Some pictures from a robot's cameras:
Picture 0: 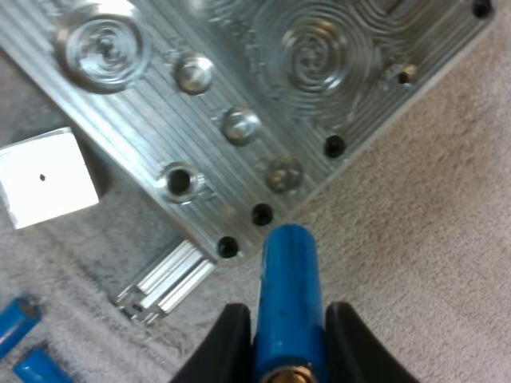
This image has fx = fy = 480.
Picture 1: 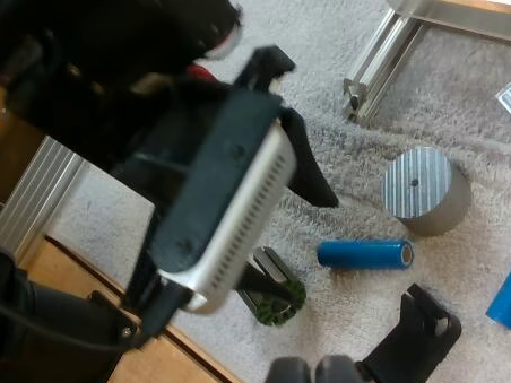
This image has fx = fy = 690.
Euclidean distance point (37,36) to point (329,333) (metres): 0.273
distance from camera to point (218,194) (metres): 0.281
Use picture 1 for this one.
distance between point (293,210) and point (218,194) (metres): 0.248
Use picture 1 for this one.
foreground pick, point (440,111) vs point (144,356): point (440,111)
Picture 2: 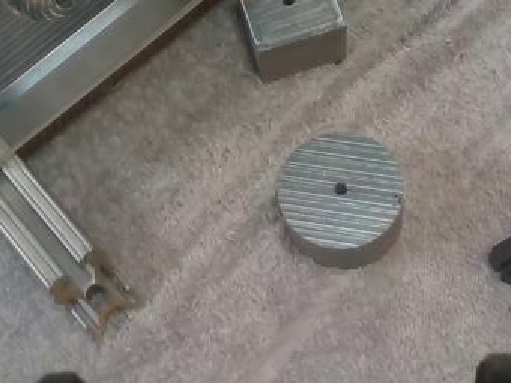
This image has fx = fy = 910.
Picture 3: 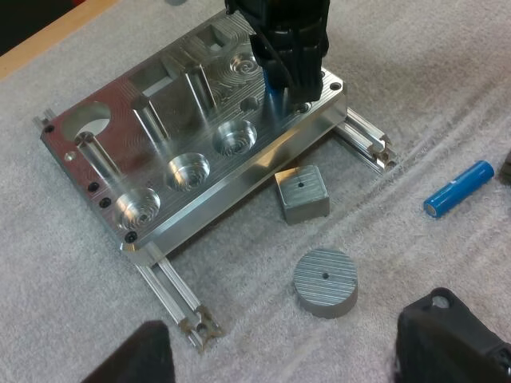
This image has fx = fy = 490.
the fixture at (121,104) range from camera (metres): 0.476
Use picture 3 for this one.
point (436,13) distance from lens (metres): 0.553
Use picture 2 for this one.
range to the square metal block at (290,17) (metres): 0.385
